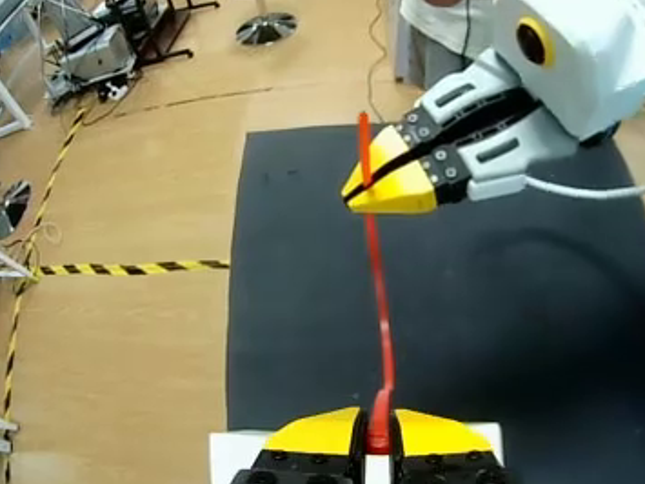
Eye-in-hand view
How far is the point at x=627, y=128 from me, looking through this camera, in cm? about 151.6 cm
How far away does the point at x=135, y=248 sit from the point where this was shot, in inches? about 58.4 in
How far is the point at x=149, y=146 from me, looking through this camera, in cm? about 172.7 cm
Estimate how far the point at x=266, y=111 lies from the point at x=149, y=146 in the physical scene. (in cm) about 60.4 cm
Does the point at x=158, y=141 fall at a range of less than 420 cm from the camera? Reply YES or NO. YES
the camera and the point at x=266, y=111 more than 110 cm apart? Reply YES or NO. YES
